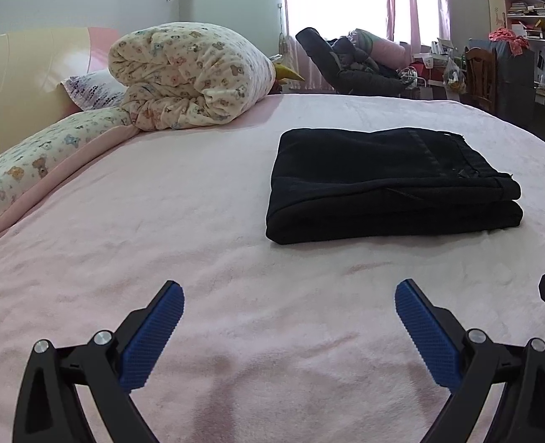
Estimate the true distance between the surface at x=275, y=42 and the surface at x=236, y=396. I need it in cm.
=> 264.0 centimetres.
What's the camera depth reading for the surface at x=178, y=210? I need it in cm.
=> 30.3 centimetres.
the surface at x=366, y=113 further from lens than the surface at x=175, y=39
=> Yep.
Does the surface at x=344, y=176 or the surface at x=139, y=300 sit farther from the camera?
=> The surface at x=344, y=176.
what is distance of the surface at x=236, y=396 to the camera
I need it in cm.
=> 11.5 centimetres.
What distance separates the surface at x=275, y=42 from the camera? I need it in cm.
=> 203.8 centimetres.
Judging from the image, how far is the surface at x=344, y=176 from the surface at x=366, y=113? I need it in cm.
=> 61.2 centimetres.
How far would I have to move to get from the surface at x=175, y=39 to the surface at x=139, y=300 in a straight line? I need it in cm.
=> 73.4 centimetres.
